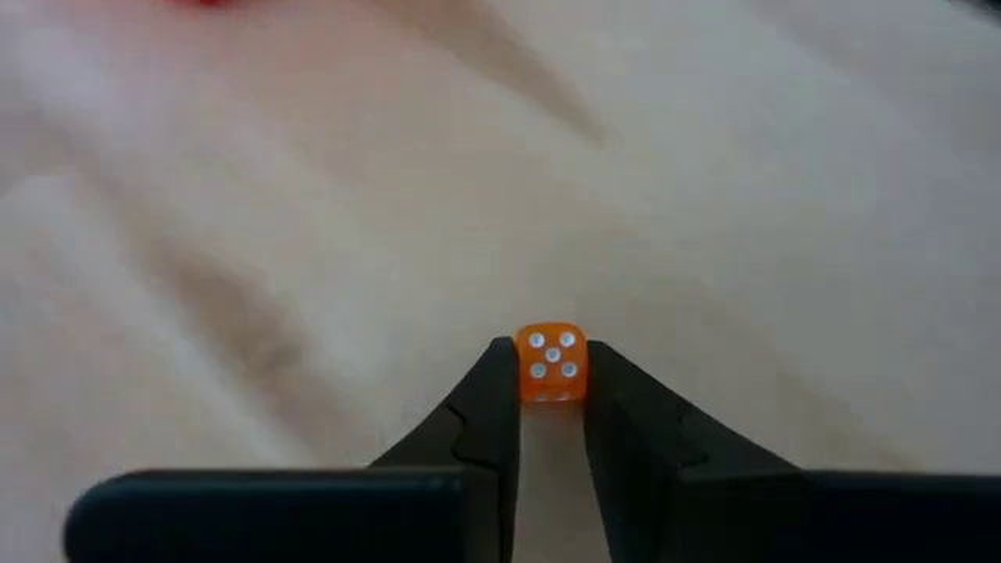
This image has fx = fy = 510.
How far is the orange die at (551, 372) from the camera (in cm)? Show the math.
Actual size ≈ 1.6 cm
Edge pixels: (551, 322), (551, 402)
Size in pixels = 402 - 322 = 80 px
Depth = focal length × actual size / size in pixels = 510 × 1.6 / 80 = 10.2 cm
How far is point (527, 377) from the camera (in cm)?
10.0
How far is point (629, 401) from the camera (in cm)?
7.8
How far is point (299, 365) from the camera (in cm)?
11.2
